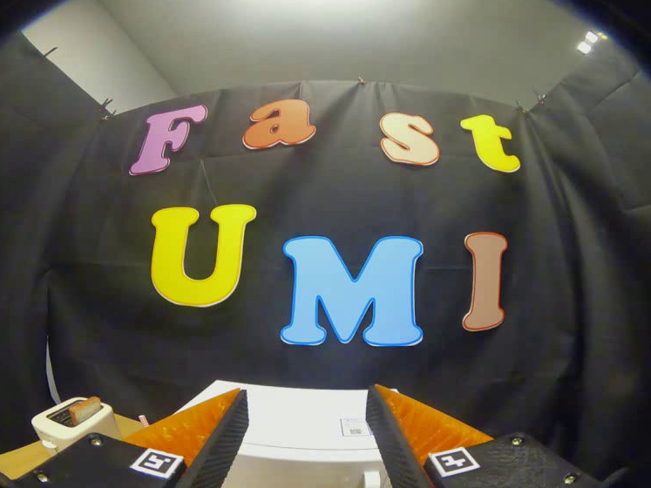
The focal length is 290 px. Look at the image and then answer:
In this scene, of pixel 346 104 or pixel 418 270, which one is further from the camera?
pixel 346 104

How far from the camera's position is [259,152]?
0.810 meters

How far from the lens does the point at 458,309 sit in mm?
672

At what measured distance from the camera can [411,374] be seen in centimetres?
63.3

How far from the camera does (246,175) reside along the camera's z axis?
2.574 feet

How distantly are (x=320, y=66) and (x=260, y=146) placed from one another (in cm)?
157.2

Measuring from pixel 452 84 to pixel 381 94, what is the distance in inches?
54.97

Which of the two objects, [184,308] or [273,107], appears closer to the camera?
[184,308]

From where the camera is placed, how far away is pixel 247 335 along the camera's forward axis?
65.2cm

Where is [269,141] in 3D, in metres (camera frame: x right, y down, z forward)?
(-0.166, -0.369, 0.825)

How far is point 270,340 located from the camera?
2.132ft

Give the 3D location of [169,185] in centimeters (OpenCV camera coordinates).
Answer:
(-47.4, -22.3, 77.5)

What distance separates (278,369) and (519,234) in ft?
2.688

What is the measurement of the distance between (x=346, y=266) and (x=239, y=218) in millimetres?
317

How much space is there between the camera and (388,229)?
727 millimetres

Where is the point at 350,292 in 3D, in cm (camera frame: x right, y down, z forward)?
(6.2, 13.2, 67.7)

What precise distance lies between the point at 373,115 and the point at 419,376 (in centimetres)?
91.0

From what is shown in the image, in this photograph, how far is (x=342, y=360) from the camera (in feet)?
2.091

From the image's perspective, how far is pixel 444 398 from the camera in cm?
61.8

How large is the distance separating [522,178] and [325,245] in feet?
2.399

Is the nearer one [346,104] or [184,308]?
[184,308]
